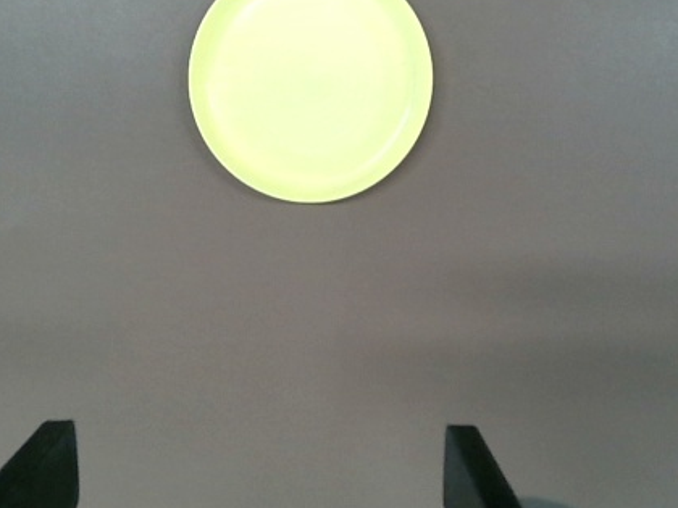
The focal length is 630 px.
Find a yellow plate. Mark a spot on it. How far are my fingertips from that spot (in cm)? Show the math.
Where the fingertips would meet: at (268, 441), depth ≈ 16.4 cm
Yellow plate: at (310, 57), depth ≈ 48.0 cm
Ahead = object depth − fingertip depth = 48.0 − 16.4 = 31.6 cm
Right of the fingertips ≈ 1.2 cm
Down from the fingertips ≈ -18.0 cm
Straight-line distance = √(ahead² + right² + down²) = √(31.6² + 1.2² + (-18.0)²) = 36.4 cm
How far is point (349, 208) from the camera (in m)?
0.500
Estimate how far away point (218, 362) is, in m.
0.523
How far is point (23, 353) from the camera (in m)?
0.529
